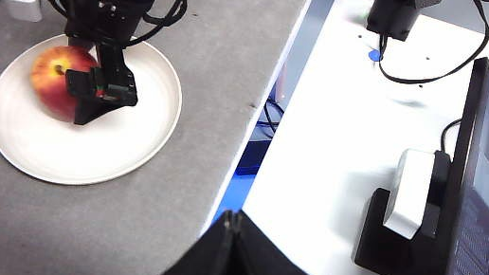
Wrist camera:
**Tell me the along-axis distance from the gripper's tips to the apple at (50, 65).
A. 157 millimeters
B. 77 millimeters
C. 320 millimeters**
C. 320 millimeters

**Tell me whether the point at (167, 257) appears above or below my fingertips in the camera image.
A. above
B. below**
B. below

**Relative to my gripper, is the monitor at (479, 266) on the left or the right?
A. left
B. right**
B. right

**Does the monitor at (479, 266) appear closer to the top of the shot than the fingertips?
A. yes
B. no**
B. no

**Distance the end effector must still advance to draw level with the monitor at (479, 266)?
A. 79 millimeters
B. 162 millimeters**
B. 162 millimeters

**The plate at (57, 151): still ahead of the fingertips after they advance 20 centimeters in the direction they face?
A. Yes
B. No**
A. Yes

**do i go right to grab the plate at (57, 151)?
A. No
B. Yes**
A. No

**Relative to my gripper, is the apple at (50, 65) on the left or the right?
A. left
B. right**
A. left

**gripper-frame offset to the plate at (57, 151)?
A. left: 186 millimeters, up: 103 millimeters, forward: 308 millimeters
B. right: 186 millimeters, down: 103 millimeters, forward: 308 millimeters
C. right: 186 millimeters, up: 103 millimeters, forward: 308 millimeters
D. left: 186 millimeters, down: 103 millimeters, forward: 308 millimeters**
D. left: 186 millimeters, down: 103 millimeters, forward: 308 millimeters

